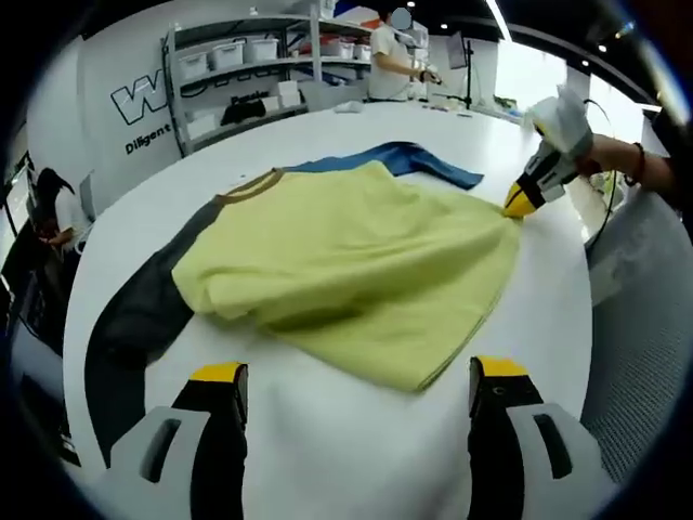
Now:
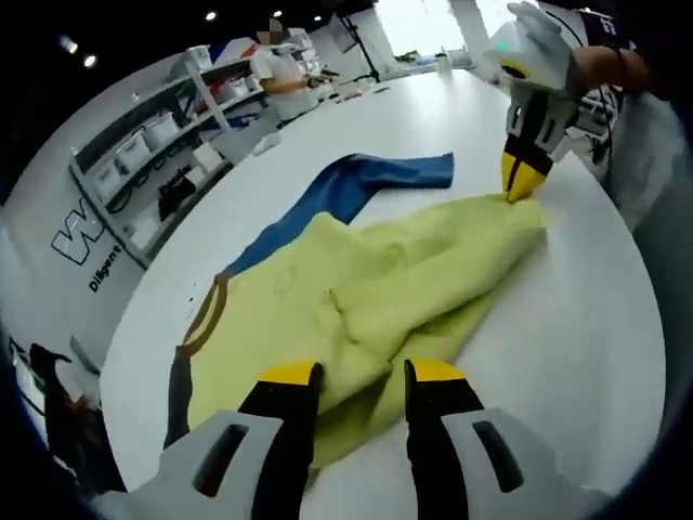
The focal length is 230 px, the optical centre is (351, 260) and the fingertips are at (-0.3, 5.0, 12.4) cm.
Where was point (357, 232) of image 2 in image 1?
[399, 183]
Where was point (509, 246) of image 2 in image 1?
[489, 238]
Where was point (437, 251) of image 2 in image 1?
[443, 215]
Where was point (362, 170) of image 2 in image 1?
[415, 154]
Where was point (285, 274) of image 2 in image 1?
[332, 187]
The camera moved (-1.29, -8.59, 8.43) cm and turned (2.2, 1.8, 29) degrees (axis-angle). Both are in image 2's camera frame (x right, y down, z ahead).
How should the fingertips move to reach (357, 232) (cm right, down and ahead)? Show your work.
Match in image 1: (399, 183)
Lens distortion: too large to triangulate
Depth by eye ≈ 23.2 cm
Right of the camera = (x - centre x) * depth / focal length = (357 - 351) * 23.2 / 230 = 0.6 cm
Down from the camera = (y - centre y) * depth / focal length = (232 - 260) * 23.2 / 230 = -2.8 cm
From the fingertips = (right, down, depth) - fingertips = (0.6, -2.8, 23.2) - (-0.3, 5.0, 12.4) = (0.9, -7.8, 10.8) cm
Would the fingertips close on that exact spot? no
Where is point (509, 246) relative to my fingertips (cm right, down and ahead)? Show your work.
Match in image 1: (489, 238)
Lens distortion: too large to triangulate
Depth by eye ≈ 14.3 cm
Right of the camera ≈ 11.9 cm
Down from the camera ≈ -1.1 cm
From the fingertips = (right, down, depth) - fingertips = (11.9, -1.1, 14.3) - (-0.3, 5.0, 12.4) = (12.2, -6.1, 1.9) cm
Would the fingertips close on that exact spot? no
